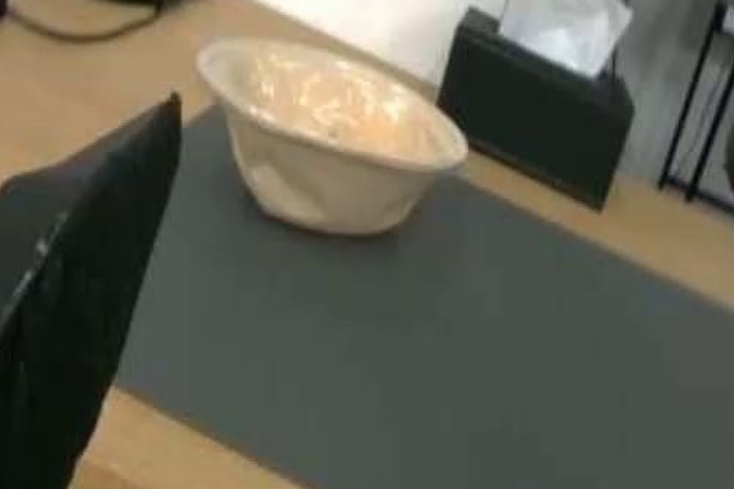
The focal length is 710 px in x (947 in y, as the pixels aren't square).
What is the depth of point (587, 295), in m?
0.596
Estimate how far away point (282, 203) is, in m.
0.505
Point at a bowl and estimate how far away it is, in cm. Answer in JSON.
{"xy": [342, 149], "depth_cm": 47.0}
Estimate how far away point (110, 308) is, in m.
0.105
